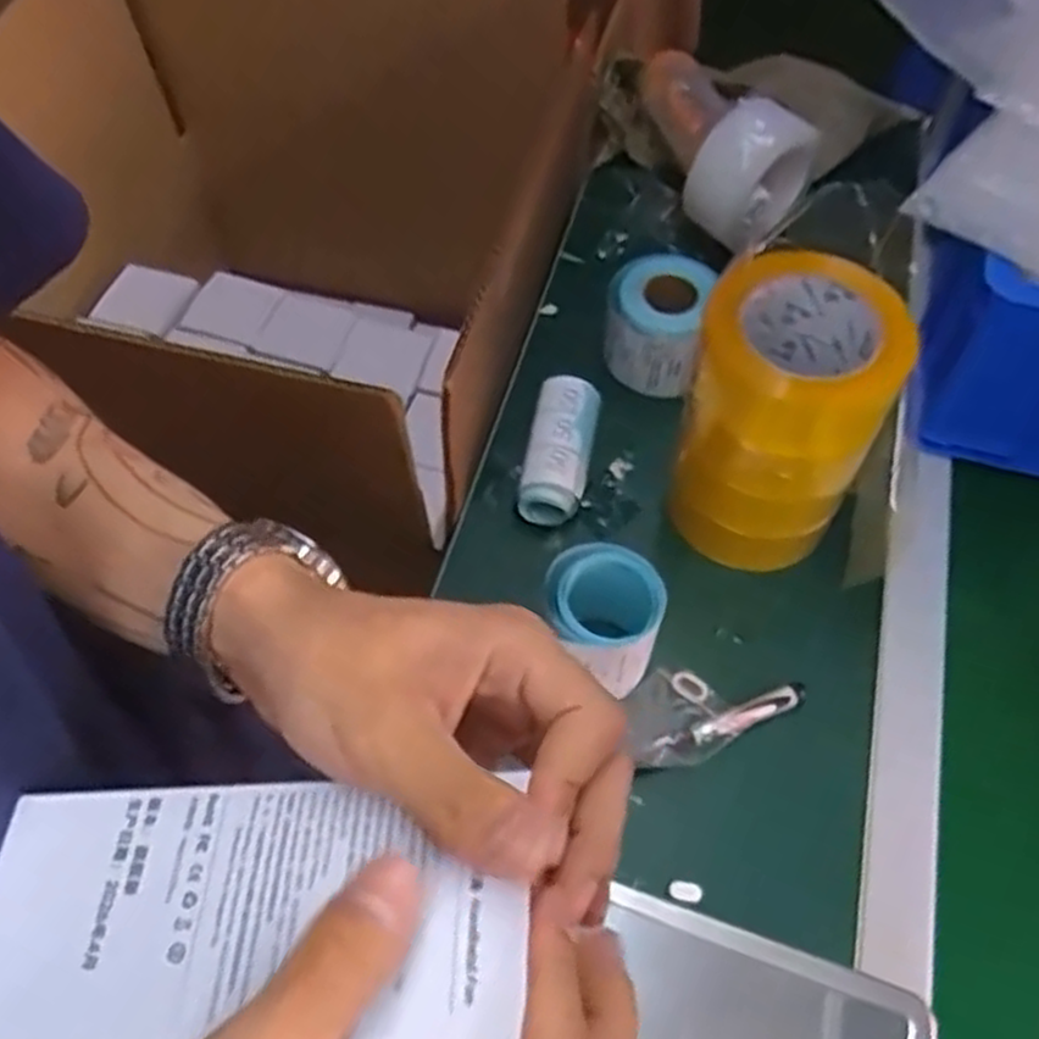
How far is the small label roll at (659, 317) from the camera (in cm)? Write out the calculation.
Edge pixels: (671, 253), (635, 392)
Real size ~ 11.2 cm
Size in the image = sqrt((671 - 635)**2 + (392 - 253)**2) = 144 px
Focal length ~ 910 px
Distance = focal length * real size / size in the image = 910 * 11.2 / 144 = 70.8 cm
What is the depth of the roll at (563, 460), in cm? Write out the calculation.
Edge pixels: (572, 375), (544, 527)
Real size ~ 11.1 cm
Size in the image = sqrt((572 - 544)**2 + (527 - 375)**2) = 155 px
Distance = focal length * real size / size in the image = 910 * 11.1 / 155 = 65.2 cm
